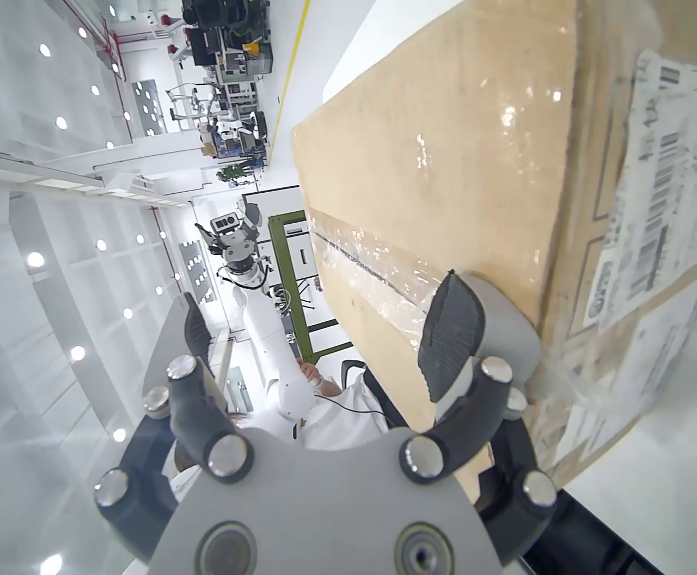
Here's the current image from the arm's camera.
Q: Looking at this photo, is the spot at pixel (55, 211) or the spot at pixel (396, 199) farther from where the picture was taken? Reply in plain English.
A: In terms of distance to the camera, between the spot at pixel (55, 211) and the spot at pixel (396, 199) the larger belongs to the spot at pixel (55, 211).
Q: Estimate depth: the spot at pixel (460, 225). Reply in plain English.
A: From the lens, the spot at pixel (460, 225) is about 9.7 cm away.
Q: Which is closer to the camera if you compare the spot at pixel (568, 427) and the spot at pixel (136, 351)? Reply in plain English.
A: Out of the spot at pixel (568, 427) and the spot at pixel (136, 351), closest to the camera is the spot at pixel (568, 427).
